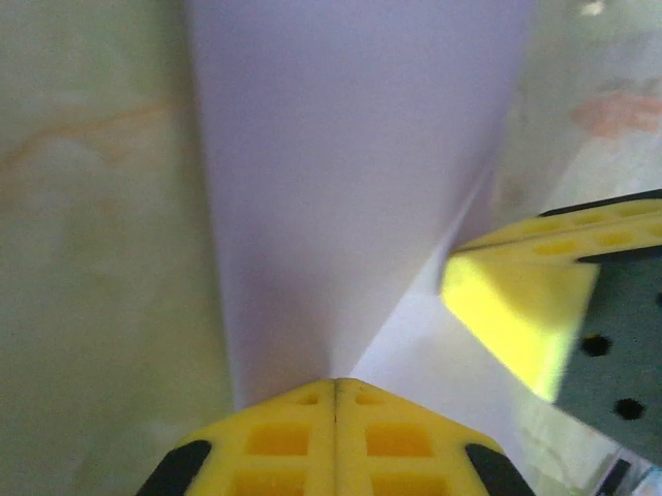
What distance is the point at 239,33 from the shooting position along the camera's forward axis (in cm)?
6.6

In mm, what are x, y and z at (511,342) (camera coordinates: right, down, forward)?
(45, 23, 100)

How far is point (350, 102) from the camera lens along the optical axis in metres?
0.085

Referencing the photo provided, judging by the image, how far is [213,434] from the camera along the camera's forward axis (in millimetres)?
67

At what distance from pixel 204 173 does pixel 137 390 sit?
37 mm

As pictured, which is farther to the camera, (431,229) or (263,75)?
(431,229)

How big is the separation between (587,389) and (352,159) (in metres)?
0.074

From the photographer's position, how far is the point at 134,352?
65 mm

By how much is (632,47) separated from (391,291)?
0.195m

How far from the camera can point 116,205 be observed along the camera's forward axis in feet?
0.194

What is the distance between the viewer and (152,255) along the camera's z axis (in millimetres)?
64

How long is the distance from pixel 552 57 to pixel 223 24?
12.8 cm

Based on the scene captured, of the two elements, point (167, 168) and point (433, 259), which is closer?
point (167, 168)

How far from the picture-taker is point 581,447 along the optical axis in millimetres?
299

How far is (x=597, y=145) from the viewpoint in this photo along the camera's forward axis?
19.2 centimetres

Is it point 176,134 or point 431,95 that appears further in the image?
point 431,95

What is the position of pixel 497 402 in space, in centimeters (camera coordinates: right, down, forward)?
(7.0, 6.6, 17.1)
